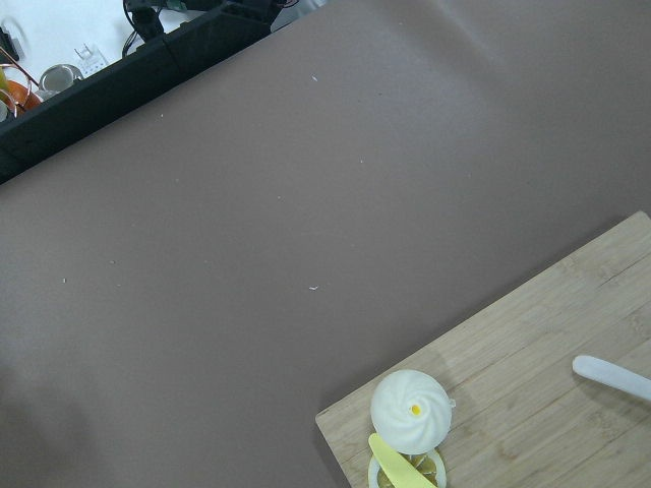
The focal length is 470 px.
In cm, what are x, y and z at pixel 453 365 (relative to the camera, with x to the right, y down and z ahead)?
(10.1, 9.5, 37.8)

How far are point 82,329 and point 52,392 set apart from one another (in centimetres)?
5.8

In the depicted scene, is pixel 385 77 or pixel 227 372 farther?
pixel 385 77

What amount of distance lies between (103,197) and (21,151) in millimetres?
91

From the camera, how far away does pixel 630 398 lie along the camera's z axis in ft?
1.187

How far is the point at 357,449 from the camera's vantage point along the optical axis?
362 mm

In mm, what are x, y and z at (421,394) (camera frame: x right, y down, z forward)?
(68, 106, 337)

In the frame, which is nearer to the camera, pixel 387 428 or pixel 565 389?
pixel 387 428

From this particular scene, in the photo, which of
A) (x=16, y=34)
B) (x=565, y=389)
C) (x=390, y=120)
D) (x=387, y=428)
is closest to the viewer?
(x=387, y=428)

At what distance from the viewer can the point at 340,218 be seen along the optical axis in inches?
17.31

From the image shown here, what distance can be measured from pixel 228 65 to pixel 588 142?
367 mm

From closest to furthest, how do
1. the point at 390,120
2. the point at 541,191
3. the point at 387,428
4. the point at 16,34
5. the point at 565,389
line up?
the point at 387,428 < the point at 565,389 < the point at 541,191 < the point at 390,120 < the point at 16,34

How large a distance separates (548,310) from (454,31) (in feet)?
0.990

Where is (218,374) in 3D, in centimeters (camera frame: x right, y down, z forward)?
(-9.2, 10.9, 40.4)

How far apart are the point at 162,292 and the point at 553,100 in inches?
16.35

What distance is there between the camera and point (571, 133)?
44.9cm

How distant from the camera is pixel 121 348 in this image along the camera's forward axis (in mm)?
417

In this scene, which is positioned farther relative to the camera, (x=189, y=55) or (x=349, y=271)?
(x=189, y=55)

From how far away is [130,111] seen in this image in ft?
1.619

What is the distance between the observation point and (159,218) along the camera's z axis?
17.85 inches

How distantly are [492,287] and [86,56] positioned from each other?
53.9cm

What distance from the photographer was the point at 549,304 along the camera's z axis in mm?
387

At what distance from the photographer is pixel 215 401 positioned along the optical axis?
1.302ft
